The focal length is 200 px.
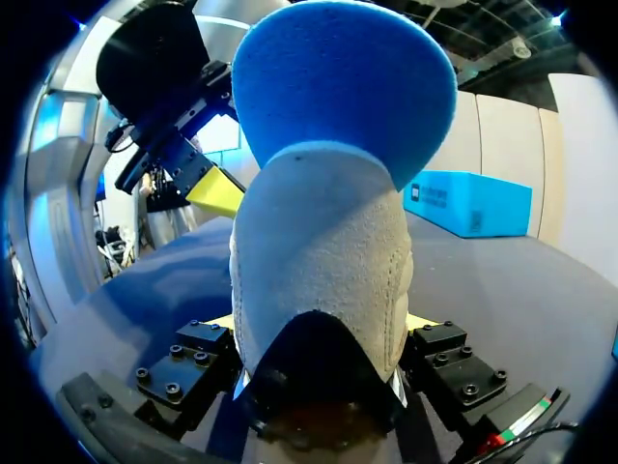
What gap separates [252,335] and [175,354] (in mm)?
36

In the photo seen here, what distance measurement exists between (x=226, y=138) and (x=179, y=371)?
2096mm

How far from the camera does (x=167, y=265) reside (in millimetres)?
254

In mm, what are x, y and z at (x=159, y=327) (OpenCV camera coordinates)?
(-150, 83, 129)

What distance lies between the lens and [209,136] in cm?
162.6

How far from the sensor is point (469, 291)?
18.3 centimetres

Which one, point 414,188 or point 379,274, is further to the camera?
point 414,188

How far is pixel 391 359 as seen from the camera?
61 millimetres

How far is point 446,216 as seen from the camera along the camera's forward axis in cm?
42.0

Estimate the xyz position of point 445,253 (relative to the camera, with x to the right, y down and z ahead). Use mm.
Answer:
(202, 26, 289)

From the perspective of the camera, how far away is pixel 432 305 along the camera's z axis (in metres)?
0.170

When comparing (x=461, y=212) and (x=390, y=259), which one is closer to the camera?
(x=390, y=259)

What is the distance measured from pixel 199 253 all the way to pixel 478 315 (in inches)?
15.63

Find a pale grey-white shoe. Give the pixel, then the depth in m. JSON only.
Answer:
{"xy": [318, 252], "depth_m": 0.058}

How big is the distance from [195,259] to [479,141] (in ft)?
7.666

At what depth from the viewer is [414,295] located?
0.191 m

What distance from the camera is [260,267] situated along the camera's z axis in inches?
2.39
